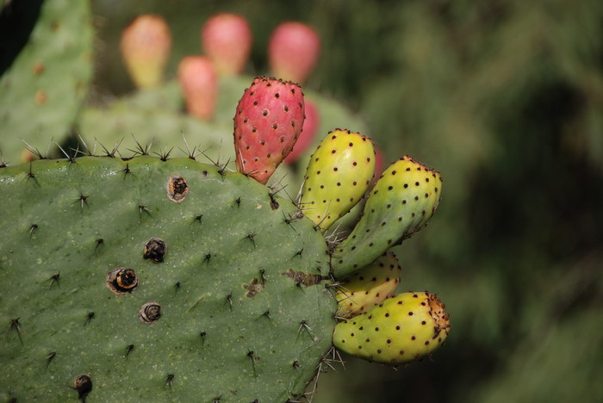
Would a 60 millimetres slot accommodate the pink cactus fruit at (267, 126) widthwise?
1. No
2. Yes
2

Next, the distance between the pink cactus fruit at (267, 126) and the green cactus fruit at (390, 213).
1. 191 millimetres
2. 131 millimetres
3. 89 millimetres
4. 279 millimetres
3

How long is the green cactus fruit at (390, 213) at its longest point?
1. 33 millimetres
2. 84 millimetres
3. 53 millimetres
4. 132 millimetres
2

How wide is the green cactus fruit at (390, 213) from the gripper's point of view?
1. 34 millimetres
2. 61 millimetres
1

Whats the length of the pink cactus fruit at (267, 126)
1. 38 millimetres
2. 60 millimetres
2

